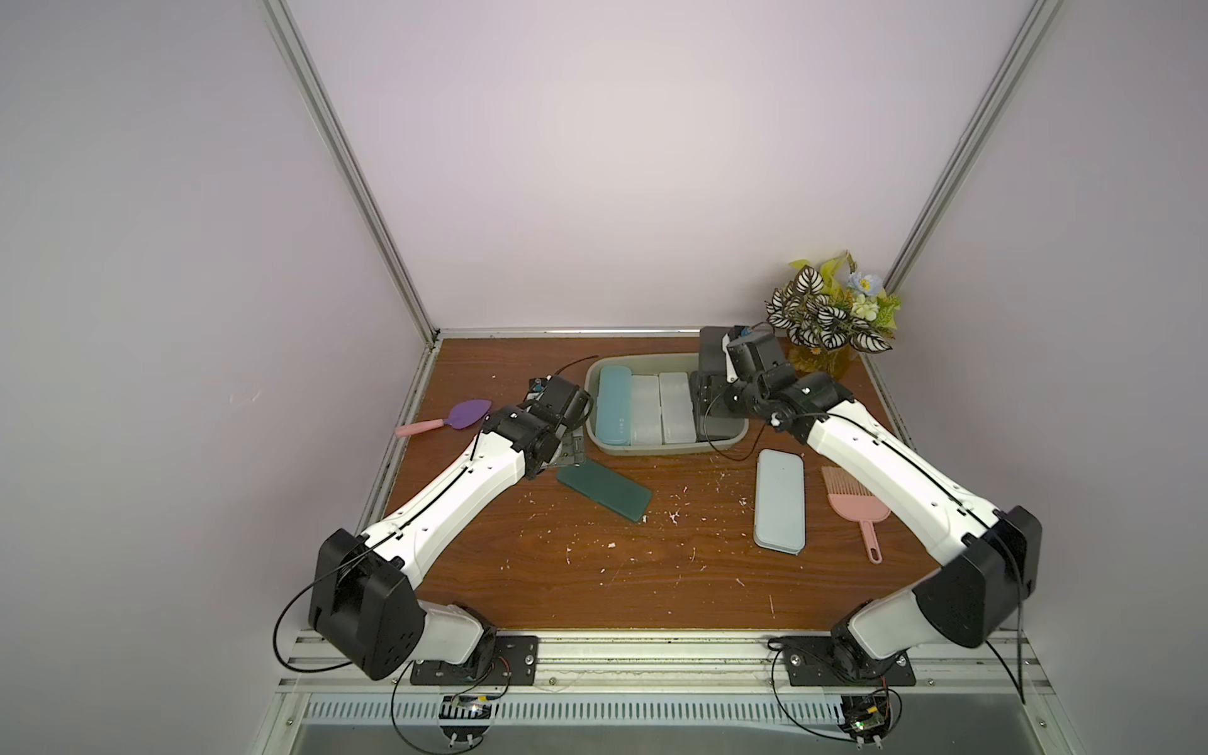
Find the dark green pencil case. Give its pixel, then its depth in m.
(615, 491), 0.935 m
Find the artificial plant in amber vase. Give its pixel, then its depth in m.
(827, 313), 0.893 m
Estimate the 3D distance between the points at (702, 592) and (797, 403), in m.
0.458
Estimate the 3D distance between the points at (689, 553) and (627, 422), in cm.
30.4
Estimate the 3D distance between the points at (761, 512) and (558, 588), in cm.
41.2
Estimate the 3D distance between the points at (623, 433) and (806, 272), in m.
0.512
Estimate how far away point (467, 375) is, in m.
1.152
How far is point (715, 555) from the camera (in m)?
0.865
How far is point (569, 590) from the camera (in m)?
0.833
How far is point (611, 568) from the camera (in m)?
0.851
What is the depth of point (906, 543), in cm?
87.7
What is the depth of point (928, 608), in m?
0.470
